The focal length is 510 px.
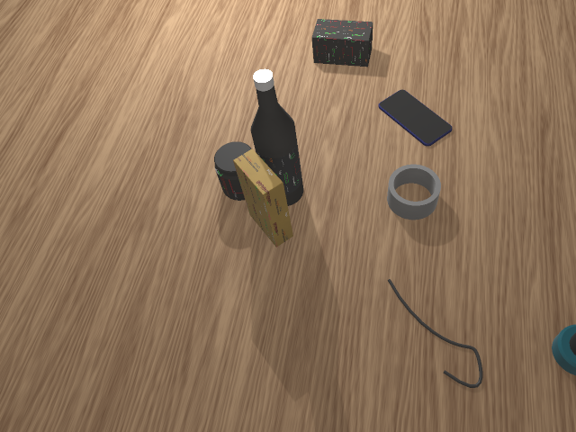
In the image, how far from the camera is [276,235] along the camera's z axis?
0.930 m

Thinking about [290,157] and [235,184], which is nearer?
[290,157]

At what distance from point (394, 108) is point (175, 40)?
60.6 cm

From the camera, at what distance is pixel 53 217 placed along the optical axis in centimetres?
105.5

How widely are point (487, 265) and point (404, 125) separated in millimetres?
346

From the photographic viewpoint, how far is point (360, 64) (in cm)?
119.4

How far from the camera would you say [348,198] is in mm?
1004

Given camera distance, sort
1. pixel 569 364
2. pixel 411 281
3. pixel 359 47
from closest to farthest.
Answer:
pixel 569 364
pixel 411 281
pixel 359 47

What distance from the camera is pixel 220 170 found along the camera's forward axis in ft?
3.140

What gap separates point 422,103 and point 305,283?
0.493 meters

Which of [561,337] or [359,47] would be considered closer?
[561,337]

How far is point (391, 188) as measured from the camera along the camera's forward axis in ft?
3.109

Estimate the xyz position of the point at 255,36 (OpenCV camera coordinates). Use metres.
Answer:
(-0.083, -0.455, 1.299)

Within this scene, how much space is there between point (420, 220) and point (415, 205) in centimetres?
5.0

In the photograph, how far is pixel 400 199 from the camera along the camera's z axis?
933 mm

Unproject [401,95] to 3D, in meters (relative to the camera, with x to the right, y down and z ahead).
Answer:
(0.250, -0.263, 1.125)

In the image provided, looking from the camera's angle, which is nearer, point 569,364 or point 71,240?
point 569,364

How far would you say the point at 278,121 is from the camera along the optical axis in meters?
0.835

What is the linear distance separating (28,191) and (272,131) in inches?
23.53

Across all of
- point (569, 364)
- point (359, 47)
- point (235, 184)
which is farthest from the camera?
point (359, 47)

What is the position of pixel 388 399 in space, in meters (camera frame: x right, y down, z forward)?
(0.155, 0.284, 0.794)

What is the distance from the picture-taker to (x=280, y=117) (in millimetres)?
834

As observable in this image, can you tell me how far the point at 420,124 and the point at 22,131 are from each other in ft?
2.985
